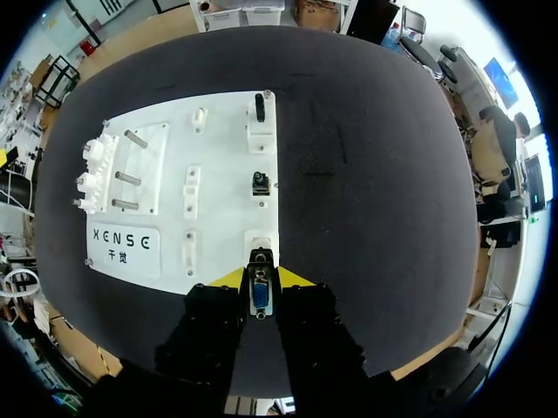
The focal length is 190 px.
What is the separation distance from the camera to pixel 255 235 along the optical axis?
186 millimetres

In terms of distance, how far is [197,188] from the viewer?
7.52 inches

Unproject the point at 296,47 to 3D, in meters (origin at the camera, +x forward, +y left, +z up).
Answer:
(0.235, -0.048, 0.275)

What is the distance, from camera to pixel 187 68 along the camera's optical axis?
22.7 cm

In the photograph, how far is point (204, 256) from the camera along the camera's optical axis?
0.604 feet

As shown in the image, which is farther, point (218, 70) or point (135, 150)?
point (218, 70)

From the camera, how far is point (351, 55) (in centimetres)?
23.7

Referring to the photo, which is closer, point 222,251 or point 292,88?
point 222,251

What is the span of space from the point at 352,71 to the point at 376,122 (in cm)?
10.7

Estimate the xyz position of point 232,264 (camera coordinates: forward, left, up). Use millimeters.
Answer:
(184, 38, -64)

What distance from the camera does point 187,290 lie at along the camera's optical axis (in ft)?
0.58

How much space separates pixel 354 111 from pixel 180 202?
25.8 centimetres

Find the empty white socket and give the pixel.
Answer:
(259, 241)

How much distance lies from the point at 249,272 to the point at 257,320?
0.406 ft

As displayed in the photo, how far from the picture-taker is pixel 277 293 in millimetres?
87

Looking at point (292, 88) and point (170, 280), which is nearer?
point (170, 280)

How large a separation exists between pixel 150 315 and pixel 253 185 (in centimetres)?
22.3

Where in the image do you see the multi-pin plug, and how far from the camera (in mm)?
[260,295], 96 mm

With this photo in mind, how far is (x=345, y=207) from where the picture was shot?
0.20 m
